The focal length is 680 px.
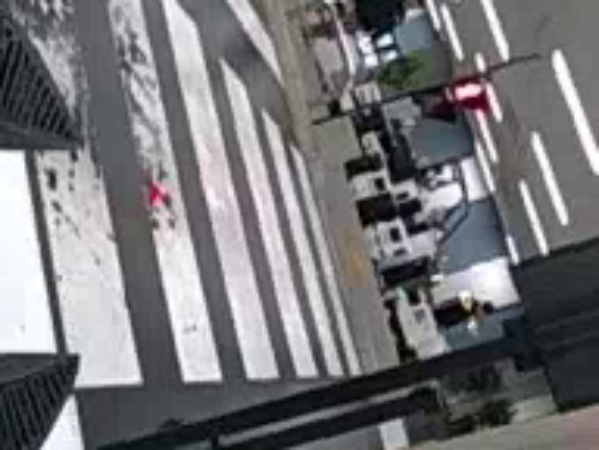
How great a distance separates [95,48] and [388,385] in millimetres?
1850

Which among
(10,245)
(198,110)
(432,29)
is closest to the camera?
(10,245)

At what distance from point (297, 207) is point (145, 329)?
11.607ft

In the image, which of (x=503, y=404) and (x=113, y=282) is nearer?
(x=113, y=282)

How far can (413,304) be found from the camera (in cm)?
951.5

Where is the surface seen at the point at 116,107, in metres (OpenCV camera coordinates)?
(-0.714, -0.456, 2.661)

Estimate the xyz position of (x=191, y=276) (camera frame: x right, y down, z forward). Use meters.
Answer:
(-0.463, 0.223, 2.911)

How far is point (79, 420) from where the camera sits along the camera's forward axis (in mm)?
1793

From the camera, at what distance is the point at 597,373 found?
4.660 feet

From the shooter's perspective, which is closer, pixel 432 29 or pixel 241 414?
pixel 241 414

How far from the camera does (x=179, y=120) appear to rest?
3358 millimetres

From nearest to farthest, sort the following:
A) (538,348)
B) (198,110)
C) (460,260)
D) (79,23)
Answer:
(538,348) → (79,23) → (198,110) → (460,260)

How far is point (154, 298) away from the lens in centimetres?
247.8

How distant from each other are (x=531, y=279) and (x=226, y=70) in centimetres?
358.3

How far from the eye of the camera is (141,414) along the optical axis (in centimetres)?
213.5

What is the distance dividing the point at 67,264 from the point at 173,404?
69.3 centimetres

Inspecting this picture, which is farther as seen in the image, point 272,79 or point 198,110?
point 272,79

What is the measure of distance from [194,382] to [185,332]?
7.79 inches

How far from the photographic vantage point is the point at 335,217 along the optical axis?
7.415 metres

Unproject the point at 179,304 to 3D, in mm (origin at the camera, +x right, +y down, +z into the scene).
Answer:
(-476, 316, 2675)

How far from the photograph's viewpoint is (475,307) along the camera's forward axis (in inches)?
400.28

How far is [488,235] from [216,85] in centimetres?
699.0

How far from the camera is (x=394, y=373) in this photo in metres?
1.441
